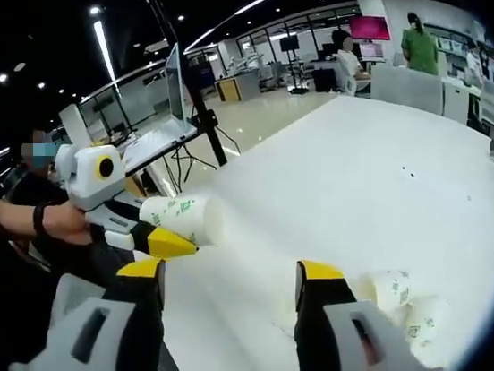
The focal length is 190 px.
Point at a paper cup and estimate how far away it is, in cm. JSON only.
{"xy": [193, 216], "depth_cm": 17.1}
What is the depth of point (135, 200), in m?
0.22
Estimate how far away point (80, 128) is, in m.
4.25
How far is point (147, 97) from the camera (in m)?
5.03
